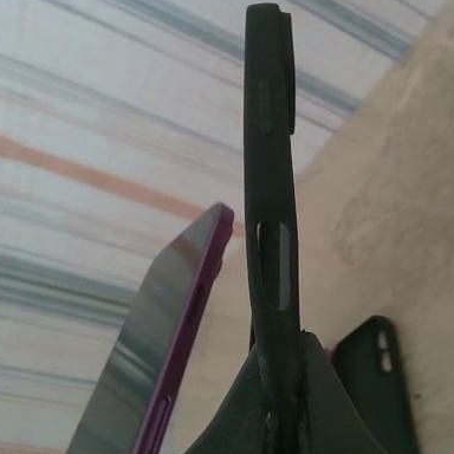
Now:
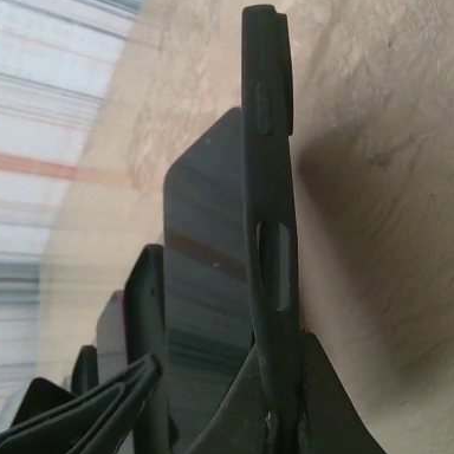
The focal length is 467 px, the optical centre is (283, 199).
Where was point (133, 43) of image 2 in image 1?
[345, 138]
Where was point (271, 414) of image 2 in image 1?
on the gripper
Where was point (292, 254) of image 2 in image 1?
on the gripper
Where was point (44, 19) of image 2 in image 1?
hidden
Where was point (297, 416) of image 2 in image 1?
on the gripper
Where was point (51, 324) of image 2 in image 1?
[206, 364]
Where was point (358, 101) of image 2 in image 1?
out of view
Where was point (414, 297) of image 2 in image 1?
out of view
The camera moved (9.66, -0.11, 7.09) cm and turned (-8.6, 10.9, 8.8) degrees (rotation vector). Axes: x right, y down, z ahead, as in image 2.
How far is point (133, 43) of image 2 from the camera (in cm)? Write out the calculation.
Match in image 1: (345, 138)
Lens distortion: small
With the camera's turn undone = (345, 138) rotated by (8.6, -10.9, -8.8) degrees = (241, 63)
Disparity in x = 241 - 133 = 108 px
Pixels from centre = 241 - 283 = -42 px
Depth = (focal length * move right - pixels from centre * move ahead) / disparity = (467 * 9.66 - (-42) * 7.09) / 108 = (4511.22 - (-297.78)) / 108 = 4809 / 108 = 44.5 cm
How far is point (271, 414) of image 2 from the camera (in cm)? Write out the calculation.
Match in image 1: it moves with the camera, so can't triangulate
Depth ≈ 6.9 cm
